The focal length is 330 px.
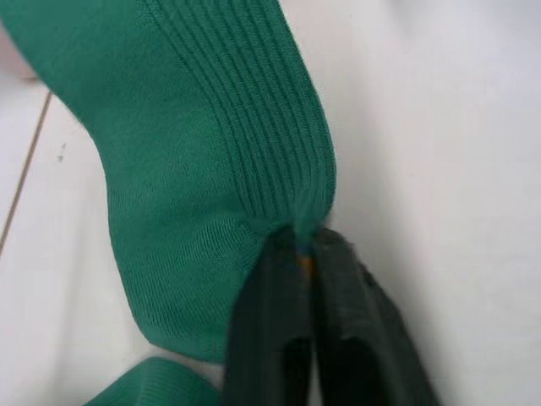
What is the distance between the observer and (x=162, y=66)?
0.10m

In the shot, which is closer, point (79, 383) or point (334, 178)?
point (334, 178)

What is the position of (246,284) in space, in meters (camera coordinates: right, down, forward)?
(-0.005, 0.017, 0.071)

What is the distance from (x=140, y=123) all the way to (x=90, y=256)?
81mm

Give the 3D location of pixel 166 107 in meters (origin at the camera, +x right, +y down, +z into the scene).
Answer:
(-0.032, -0.030, 0.104)

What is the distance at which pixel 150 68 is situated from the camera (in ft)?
0.32

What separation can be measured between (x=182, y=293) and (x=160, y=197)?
32 mm

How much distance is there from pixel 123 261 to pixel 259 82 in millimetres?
75

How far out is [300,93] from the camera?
88 mm

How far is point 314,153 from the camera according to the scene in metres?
0.09

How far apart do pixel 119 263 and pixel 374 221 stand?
0.286 ft

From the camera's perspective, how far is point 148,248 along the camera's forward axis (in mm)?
110

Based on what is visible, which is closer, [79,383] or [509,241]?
[509,241]

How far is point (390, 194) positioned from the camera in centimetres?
10.6

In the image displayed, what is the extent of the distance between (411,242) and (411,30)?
0.290 feet

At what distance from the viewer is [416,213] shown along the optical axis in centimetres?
10.2

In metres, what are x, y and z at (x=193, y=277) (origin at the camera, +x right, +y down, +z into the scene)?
(-0.023, 0.022, 0.100)

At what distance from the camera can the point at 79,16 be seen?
0.315ft

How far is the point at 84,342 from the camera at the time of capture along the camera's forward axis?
0.445 ft
